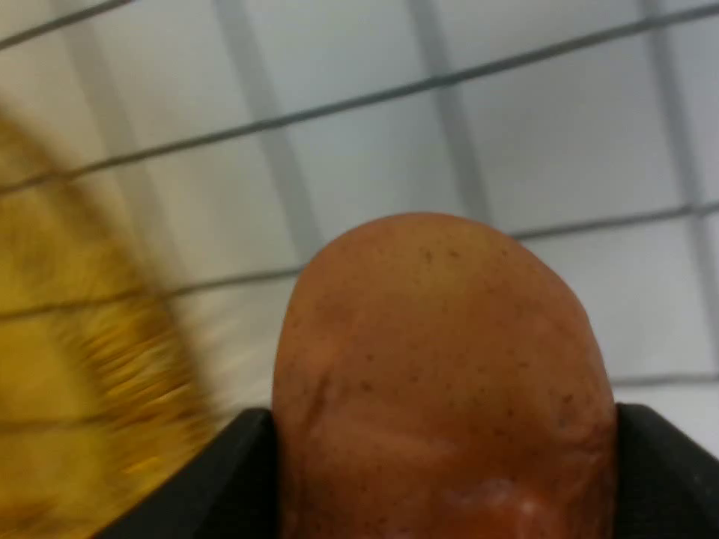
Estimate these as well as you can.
**Question:** In the actual world, the spot at (22, 287) is how far from the spot at (367, 338)? [cm]
**Answer:** 17.7 centimeters

**Question:** In the actual world, the spot at (230, 247) is how far from the spot at (326, 517)? [cm]
**Answer:** 12.2 centimeters

**Question:** In the actual world, the spot at (199, 185) is how far from the spot at (365, 494)? [cm]
**Answer:** 13.4 centimeters

**Question:** How far does the camera sit from the spot at (22, 287)? [cm]
**Answer:** 23.2 centimeters

**Question:** Camera distance of the spot at (199, 185)? [cm]
**Answer:** 20.1 centimeters

**Question:** How far back from the lens is the spot at (367, 338)? [cm]
**Answer:** 9.3 centimeters

